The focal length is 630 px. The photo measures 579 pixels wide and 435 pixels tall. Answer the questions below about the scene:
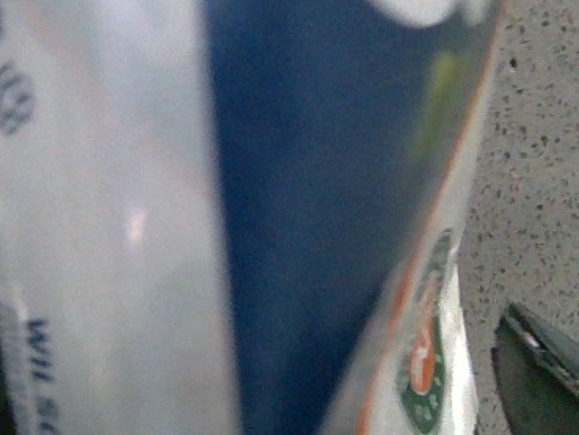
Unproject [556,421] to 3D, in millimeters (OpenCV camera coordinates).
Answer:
(36, 27, 90)

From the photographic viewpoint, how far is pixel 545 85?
0.558 ft

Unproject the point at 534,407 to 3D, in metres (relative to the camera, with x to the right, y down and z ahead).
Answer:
(0.035, 0.027, 0.095)

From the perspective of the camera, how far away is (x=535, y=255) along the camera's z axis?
0.179 meters

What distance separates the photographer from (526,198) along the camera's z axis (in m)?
0.172

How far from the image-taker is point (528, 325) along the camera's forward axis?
3.80 inches

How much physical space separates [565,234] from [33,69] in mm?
168

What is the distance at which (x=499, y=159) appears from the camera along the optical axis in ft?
0.537

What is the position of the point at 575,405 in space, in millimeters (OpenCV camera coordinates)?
(37, 24, 86)

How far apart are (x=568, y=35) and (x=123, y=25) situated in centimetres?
15.5

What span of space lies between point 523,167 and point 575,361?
0.299 feet

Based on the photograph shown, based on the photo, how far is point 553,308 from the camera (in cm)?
18.8

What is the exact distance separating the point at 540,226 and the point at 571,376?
0.322 feet

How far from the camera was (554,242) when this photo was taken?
0.600 ft

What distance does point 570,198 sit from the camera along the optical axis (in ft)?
0.605

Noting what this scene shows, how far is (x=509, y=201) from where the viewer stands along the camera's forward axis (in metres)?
0.168
